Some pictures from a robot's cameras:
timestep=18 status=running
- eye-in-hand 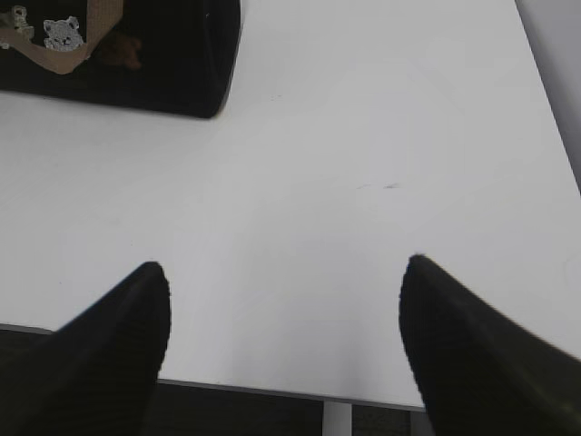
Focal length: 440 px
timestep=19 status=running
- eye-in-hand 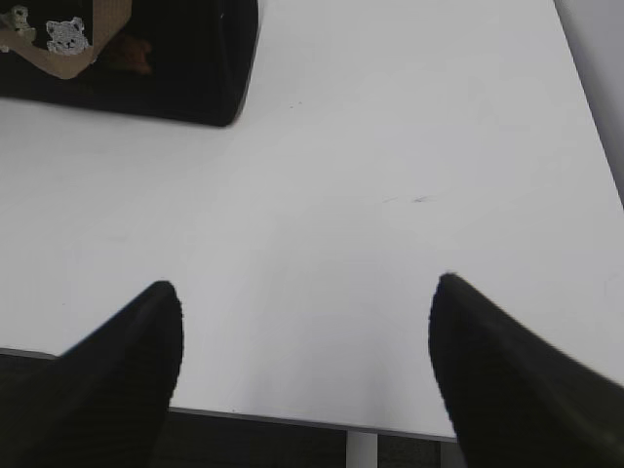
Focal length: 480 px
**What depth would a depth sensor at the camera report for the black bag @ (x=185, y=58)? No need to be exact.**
355 millimetres, roughly.

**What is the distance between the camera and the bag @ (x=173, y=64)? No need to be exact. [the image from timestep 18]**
363 millimetres.

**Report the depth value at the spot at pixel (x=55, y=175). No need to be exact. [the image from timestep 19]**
I'd estimate 373 millimetres.

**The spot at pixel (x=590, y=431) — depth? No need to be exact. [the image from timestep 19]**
Approximately 61 millimetres.

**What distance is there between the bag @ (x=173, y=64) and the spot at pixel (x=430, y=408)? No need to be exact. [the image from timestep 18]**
Straight line: 331 millimetres.

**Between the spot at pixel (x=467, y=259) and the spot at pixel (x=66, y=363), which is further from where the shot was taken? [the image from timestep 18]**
the spot at pixel (x=467, y=259)

